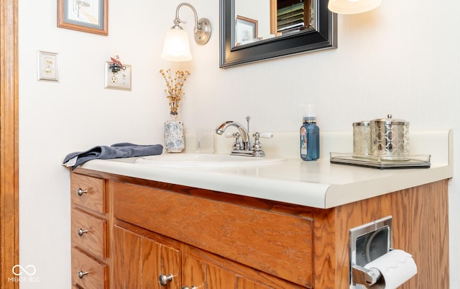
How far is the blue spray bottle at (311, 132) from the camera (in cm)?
113.0
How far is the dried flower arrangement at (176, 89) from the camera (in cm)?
173.0
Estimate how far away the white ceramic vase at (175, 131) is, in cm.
162.6
